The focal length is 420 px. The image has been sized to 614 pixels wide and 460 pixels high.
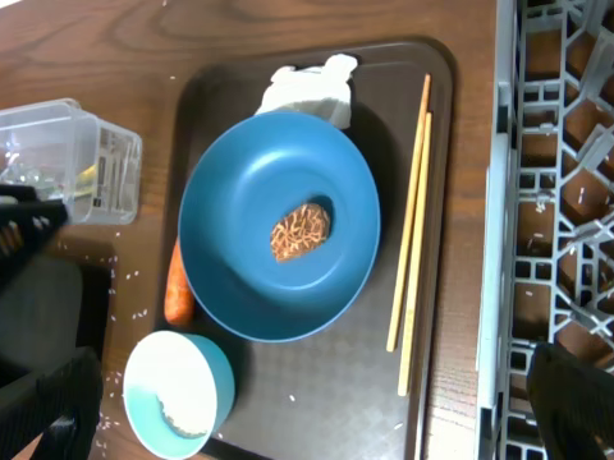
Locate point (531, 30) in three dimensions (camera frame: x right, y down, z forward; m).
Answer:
(0.176, -0.157, 0.317)

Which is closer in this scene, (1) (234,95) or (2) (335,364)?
(2) (335,364)

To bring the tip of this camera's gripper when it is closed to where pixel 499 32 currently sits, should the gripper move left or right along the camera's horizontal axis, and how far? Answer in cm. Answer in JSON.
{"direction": "right", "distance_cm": 11.4}

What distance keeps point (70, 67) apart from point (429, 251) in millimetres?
566

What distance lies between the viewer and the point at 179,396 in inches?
17.18

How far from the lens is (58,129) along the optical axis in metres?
0.52

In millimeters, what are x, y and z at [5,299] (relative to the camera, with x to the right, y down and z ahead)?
(-442, 102, 616)

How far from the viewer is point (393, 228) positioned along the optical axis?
361 millimetres

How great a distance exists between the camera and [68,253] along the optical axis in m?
0.56

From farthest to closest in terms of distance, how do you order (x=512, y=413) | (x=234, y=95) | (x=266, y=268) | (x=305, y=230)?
(x=234, y=95) → (x=266, y=268) → (x=305, y=230) → (x=512, y=413)

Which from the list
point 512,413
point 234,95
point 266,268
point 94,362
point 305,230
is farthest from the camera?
point 234,95

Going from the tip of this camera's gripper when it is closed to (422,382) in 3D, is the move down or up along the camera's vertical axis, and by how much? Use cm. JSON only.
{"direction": "down", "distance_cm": 8.8}

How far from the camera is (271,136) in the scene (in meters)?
0.39

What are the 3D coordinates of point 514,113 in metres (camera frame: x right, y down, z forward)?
(0.148, -0.083, 0.290)

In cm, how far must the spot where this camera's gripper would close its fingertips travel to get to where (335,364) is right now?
29.5

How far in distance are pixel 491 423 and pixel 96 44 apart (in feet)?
2.09

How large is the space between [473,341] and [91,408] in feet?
0.99

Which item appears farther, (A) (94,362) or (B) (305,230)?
(B) (305,230)

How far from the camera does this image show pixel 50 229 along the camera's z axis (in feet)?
0.97

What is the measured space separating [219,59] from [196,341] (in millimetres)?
309

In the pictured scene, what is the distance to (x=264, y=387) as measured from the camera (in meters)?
0.41

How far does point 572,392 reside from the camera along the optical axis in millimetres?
77

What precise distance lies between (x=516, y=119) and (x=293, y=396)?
30.5 cm

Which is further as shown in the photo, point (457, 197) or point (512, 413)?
point (457, 197)

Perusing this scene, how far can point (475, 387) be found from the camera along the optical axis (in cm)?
32.3

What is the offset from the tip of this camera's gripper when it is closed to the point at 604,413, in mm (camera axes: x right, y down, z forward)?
(49, -3, -25)

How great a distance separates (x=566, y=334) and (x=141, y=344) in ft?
1.24
